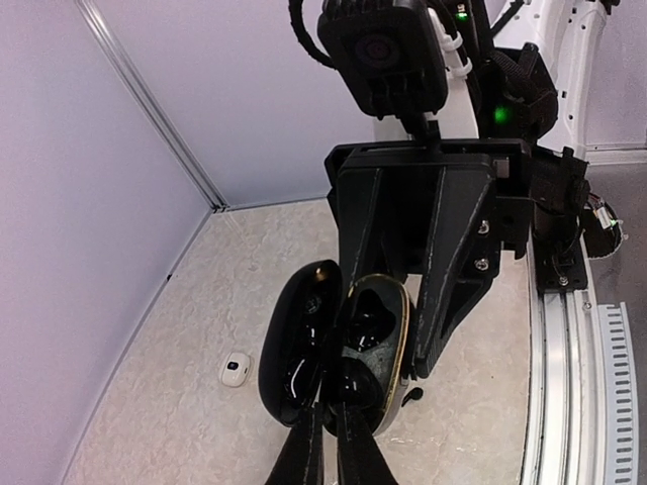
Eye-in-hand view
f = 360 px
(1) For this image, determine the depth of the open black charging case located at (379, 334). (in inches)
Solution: 4.2
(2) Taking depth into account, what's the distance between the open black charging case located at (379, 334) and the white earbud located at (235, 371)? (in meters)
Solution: 0.424
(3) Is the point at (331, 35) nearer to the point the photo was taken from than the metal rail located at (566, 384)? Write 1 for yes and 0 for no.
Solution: 1
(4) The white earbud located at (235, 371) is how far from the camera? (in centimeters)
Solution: 47.6
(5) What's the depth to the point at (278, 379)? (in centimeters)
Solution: 10.1
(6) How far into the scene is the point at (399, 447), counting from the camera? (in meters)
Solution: 0.340
